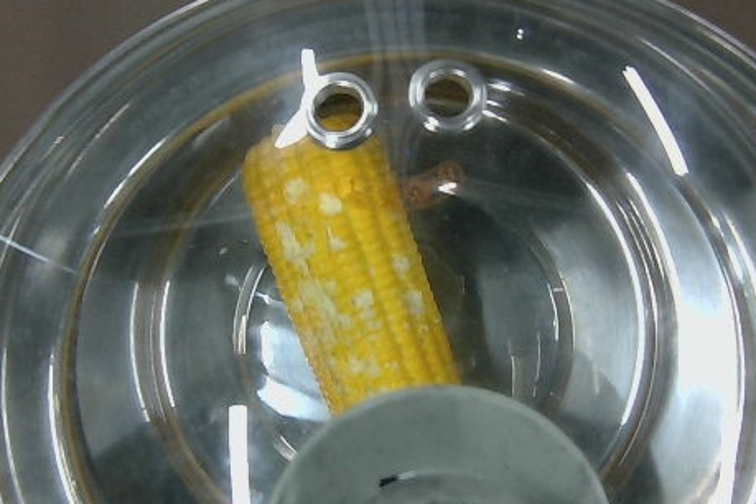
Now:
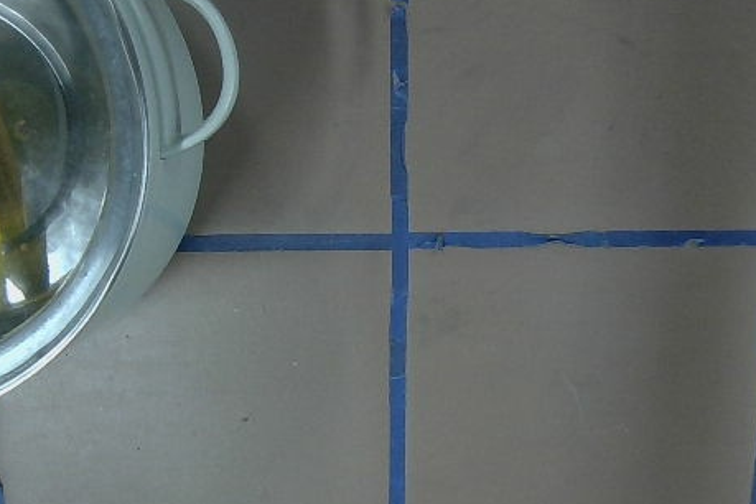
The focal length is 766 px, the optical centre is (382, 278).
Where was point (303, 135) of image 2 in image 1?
out of view
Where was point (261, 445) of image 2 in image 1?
out of view
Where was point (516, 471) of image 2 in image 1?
out of view
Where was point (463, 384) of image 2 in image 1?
out of view
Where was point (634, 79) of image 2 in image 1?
out of view
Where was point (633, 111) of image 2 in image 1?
out of view
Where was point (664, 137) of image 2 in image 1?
out of view
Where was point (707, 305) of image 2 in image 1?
out of view
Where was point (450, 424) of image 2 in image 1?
out of view
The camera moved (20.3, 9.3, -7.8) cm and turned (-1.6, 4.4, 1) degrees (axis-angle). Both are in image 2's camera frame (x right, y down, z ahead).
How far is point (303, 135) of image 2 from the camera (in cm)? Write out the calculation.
Same point in image 1: out of view, so can't triangulate
Depth ≈ 43.6 cm
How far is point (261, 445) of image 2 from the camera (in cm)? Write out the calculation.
Same point in image 1: out of view, so can't triangulate
Depth ≈ 46.8 cm
